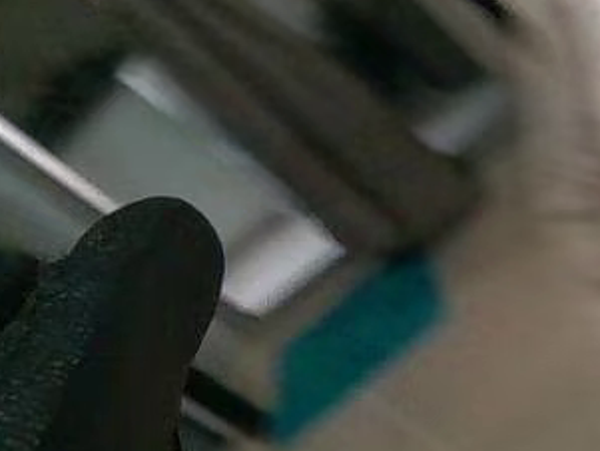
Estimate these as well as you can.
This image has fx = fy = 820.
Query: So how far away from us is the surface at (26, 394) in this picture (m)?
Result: Depth: 0.065m.
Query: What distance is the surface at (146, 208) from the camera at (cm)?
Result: Looks like 10.2cm.
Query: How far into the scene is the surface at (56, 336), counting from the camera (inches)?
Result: It's roughly 2.8in from the lens.
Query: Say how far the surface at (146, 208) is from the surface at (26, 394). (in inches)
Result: About 1.6in apart.
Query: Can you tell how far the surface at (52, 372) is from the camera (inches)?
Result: Around 2.6in.
